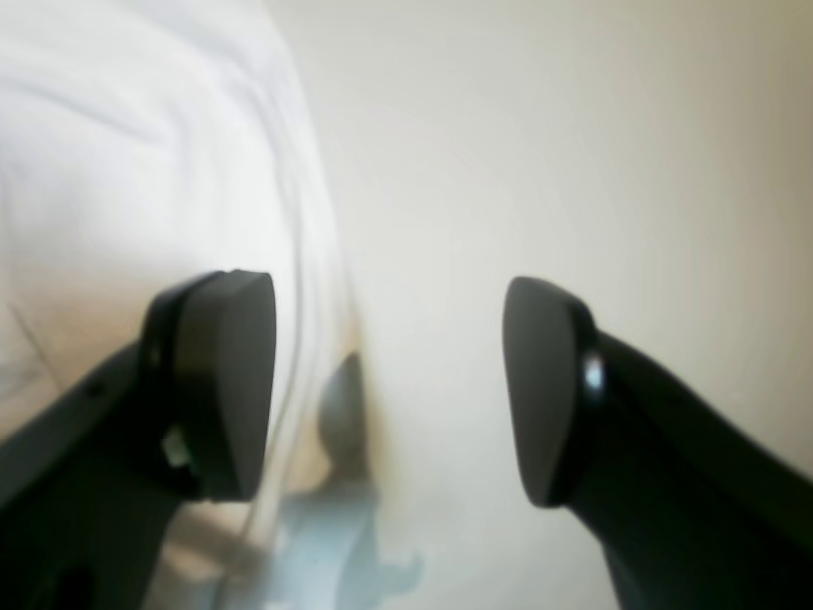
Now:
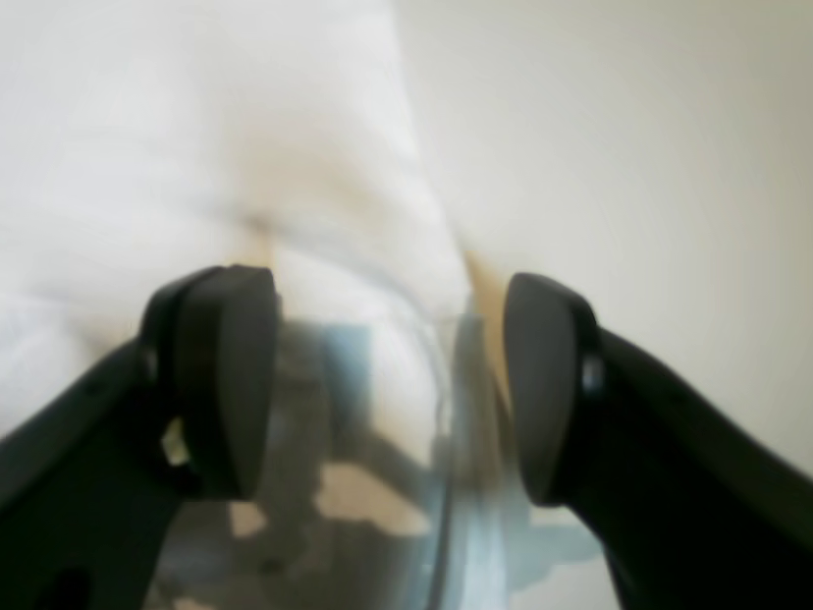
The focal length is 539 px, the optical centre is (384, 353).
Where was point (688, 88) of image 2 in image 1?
out of view
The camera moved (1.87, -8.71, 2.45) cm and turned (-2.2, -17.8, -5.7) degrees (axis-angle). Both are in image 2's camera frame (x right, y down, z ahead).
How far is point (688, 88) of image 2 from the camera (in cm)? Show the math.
In image 1: out of view, so can't triangulate
Depth ~ 15.0 cm
